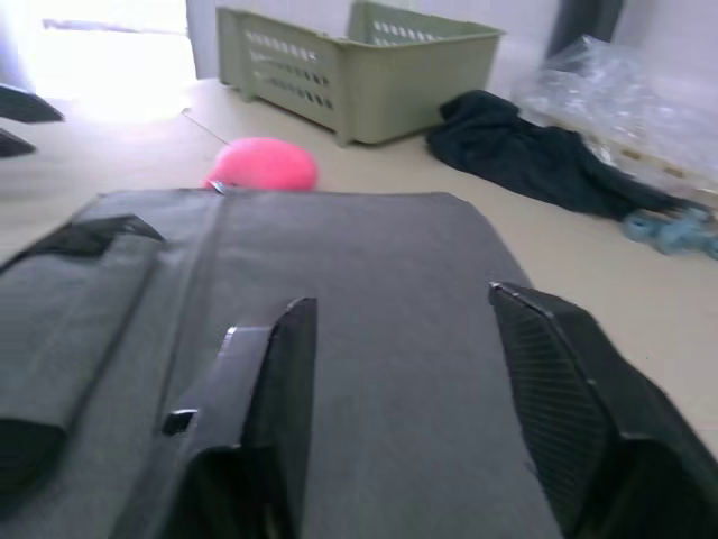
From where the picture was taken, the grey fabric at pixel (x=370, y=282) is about 0.255 m away.
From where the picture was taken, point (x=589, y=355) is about 0.065 m away.
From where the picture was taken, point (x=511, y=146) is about 0.457 m away.
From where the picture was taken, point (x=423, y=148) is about 0.518 m away.
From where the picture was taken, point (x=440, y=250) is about 0.296 m away.
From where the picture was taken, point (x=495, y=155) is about 0.465 m away.
